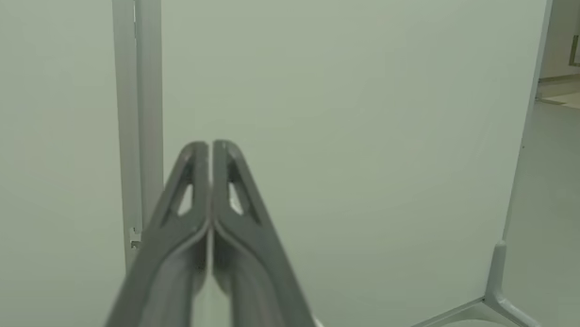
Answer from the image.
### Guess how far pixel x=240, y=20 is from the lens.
723 millimeters

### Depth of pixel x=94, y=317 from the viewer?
711 millimeters

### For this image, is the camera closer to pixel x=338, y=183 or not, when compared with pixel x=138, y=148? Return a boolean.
false

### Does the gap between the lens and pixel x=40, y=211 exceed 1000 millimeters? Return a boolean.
false

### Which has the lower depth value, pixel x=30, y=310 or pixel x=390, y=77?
pixel x=30, y=310

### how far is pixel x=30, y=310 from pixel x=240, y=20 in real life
551 millimeters

